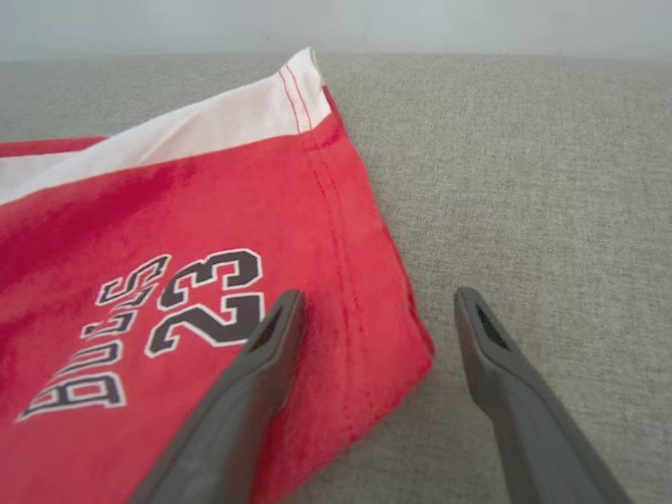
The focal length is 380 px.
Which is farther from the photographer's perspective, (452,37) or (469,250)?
(452,37)

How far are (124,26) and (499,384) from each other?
527mm

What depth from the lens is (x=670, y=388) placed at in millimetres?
75

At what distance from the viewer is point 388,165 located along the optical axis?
145 mm

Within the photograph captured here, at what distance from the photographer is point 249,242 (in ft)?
0.46

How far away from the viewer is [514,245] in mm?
109

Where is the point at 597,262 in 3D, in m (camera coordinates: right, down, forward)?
(0.074, 0.003, 0.098)

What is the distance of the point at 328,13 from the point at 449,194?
0.31m

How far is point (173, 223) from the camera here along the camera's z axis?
6.16 inches

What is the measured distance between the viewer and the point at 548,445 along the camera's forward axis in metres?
0.06

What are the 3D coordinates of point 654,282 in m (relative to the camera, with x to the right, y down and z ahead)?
(0.086, 0.008, 0.090)

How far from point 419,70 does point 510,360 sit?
153 mm

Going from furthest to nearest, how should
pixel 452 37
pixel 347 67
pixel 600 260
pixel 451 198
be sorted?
1. pixel 452 37
2. pixel 347 67
3. pixel 451 198
4. pixel 600 260

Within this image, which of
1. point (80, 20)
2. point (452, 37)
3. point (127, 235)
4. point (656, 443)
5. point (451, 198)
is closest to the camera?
point (656, 443)

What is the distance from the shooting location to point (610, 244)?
101 millimetres

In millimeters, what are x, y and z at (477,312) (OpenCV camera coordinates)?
(36, 15, 91)

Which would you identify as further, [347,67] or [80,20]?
[80,20]

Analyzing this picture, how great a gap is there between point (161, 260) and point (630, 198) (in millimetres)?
160

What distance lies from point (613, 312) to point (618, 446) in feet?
0.11

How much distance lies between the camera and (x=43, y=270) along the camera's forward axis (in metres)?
0.15

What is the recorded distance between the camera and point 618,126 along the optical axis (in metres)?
0.13

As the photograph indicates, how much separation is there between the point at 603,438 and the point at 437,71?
0.17 metres

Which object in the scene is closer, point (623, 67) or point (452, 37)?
point (623, 67)
